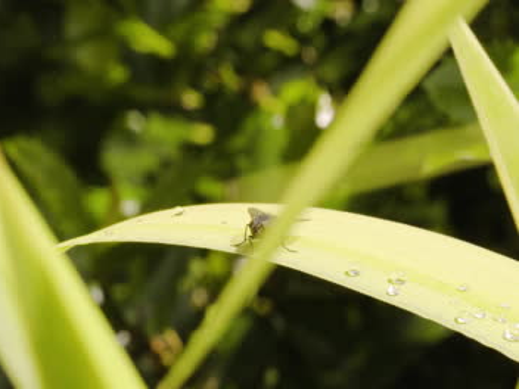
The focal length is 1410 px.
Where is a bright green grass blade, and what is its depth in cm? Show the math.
Position in the image: (384, 165)
Edge pixels: (227, 192), (484, 145)
Size in the image = sqrt((484 - 227)^2 + (192 - 145)^2) = 261 px
Physical size ≈ 6.0 cm
Depth = focal length * physical size / size in the image = 1410 * 6.0 / 261 = 32.4 cm
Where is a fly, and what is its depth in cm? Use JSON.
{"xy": [257, 227], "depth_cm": 24.1}
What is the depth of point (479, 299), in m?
0.216
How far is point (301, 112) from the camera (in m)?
0.409
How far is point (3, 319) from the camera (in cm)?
17.3
